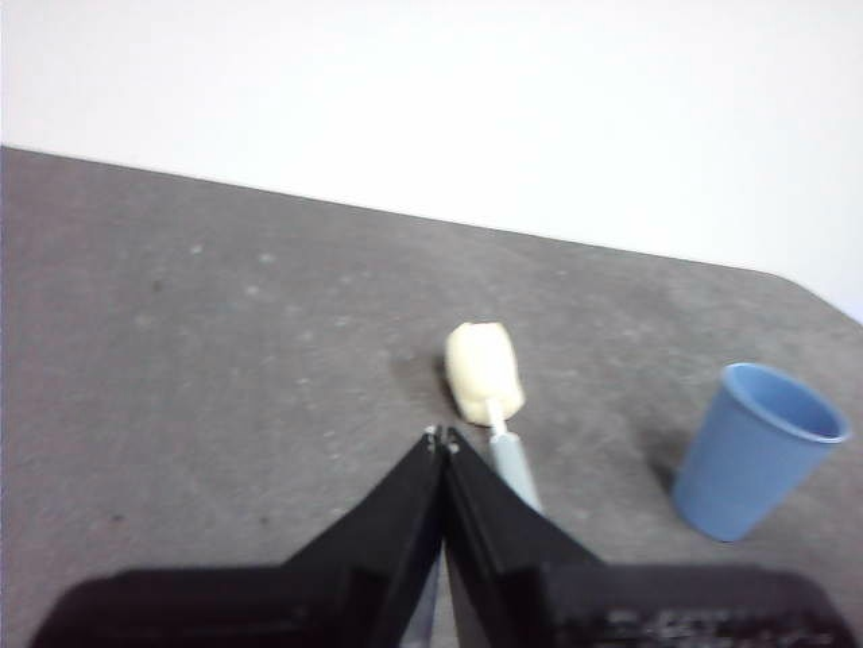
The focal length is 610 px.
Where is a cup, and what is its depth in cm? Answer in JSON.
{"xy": [769, 428], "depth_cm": 38.5}
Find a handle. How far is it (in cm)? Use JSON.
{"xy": [507, 451], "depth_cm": 41.6}
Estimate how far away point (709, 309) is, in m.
0.867
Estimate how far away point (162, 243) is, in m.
0.575
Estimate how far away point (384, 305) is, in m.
0.600
